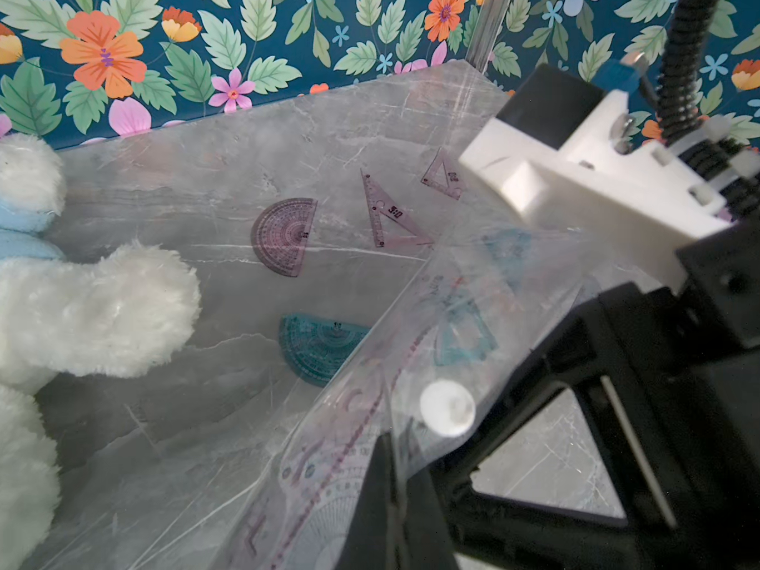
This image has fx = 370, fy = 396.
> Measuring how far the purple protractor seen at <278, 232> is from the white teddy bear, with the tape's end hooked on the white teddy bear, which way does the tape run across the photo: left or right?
right
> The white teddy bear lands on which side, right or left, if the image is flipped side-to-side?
right
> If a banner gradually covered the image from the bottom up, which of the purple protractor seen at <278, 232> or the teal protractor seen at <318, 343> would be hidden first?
the teal protractor
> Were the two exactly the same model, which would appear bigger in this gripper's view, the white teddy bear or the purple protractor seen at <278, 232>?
the white teddy bear
